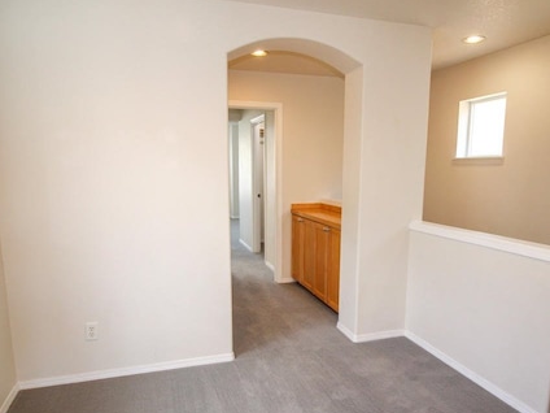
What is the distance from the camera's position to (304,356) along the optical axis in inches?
111

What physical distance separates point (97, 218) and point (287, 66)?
2.70 metres

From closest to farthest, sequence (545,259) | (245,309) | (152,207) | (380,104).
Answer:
1. (545,259)
2. (152,207)
3. (380,104)
4. (245,309)

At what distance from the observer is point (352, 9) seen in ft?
8.94

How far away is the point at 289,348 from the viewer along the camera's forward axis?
2.96 m

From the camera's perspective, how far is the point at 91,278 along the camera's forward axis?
2466 millimetres

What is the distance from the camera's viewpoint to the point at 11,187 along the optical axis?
231 cm

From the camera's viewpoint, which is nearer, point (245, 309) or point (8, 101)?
point (8, 101)

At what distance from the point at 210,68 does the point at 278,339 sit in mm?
2136

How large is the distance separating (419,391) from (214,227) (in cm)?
173

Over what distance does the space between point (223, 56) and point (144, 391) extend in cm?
223

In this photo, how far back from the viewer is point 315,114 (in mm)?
4687

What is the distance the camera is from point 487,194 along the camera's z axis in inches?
154

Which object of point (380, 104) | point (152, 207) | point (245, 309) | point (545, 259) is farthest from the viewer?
point (245, 309)

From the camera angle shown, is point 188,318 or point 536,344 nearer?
point 536,344

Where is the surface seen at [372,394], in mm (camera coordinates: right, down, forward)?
(620, 1187, 2334)

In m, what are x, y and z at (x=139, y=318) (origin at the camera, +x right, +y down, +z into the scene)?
(-0.93, 0.77, 2.57)

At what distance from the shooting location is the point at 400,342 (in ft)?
10.1

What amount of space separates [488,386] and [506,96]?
2702mm

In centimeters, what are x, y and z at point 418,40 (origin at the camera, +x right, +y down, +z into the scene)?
(112, -128, 304)

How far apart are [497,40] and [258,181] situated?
376 cm

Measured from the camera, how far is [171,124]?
2.53m
